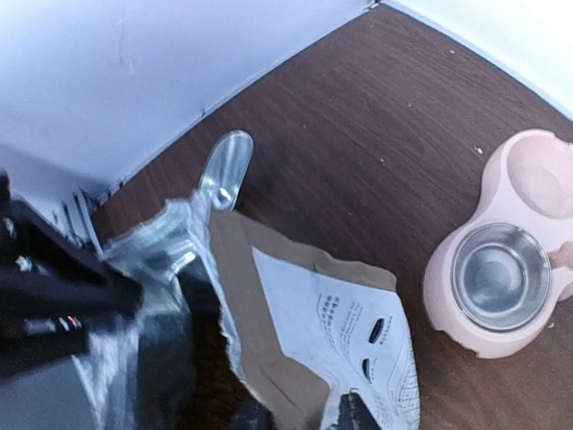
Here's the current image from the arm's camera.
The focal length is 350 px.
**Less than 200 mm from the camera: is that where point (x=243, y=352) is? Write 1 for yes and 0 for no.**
1

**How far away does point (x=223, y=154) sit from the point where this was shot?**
461 mm

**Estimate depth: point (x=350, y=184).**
462 mm

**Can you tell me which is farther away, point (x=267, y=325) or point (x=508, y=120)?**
point (x=508, y=120)

